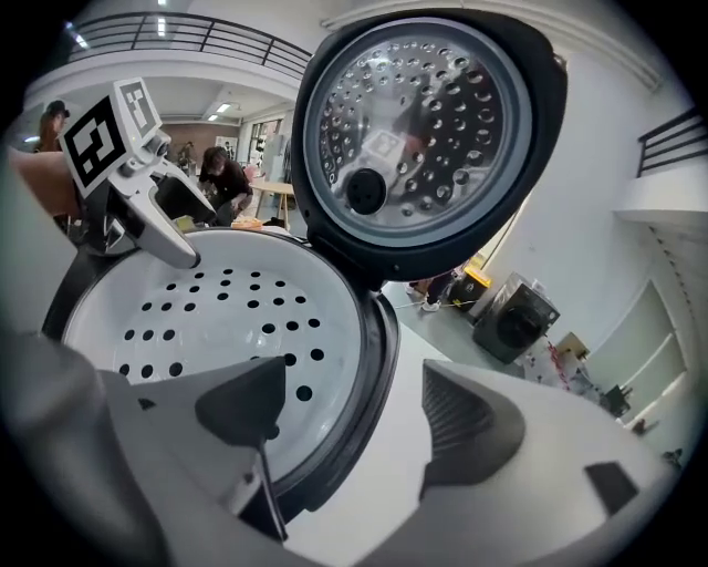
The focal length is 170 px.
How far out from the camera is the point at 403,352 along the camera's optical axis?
1.181ft

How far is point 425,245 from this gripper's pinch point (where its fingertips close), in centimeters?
10.7

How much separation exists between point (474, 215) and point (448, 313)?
2.135 m

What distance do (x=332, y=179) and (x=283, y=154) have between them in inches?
181.13

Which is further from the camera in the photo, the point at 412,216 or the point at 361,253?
the point at 361,253

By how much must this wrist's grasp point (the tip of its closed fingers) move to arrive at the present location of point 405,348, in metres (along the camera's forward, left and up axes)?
(0.266, -0.128, -0.110)

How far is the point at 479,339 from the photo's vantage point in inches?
61.33

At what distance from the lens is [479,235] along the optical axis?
0.101 m

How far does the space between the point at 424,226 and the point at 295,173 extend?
17.5 centimetres

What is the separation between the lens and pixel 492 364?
4.546 ft

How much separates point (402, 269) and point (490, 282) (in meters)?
2.309

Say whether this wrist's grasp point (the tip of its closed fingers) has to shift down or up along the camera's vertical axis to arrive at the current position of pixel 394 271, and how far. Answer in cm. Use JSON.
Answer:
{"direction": "up", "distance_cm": 6.1}

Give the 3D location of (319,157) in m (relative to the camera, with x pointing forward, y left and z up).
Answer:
(0.174, 0.043, 0.149)

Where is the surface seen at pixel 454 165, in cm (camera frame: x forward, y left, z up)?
(10.3, -7.7, 8.9)

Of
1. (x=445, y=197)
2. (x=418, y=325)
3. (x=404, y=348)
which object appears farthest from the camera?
(x=418, y=325)

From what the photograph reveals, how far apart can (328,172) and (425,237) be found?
137 mm

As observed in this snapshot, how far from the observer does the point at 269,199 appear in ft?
11.355

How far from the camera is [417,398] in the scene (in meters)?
0.275

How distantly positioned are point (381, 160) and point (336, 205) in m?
0.069

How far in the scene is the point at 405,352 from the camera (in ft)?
1.187

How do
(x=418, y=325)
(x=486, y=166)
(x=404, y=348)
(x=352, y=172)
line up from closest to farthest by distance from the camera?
1. (x=486, y=166)
2. (x=352, y=172)
3. (x=404, y=348)
4. (x=418, y=325)

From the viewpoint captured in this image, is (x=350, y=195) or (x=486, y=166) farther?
(x=350, y=195)

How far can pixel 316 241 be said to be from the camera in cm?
20.6

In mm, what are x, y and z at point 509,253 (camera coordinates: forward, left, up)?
(1707, -2030, 352)

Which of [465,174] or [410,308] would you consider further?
[410,308]

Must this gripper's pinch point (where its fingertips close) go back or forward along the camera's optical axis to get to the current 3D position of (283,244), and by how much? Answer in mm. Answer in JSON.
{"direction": "forward", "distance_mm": 83}

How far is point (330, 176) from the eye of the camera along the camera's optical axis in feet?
0.578
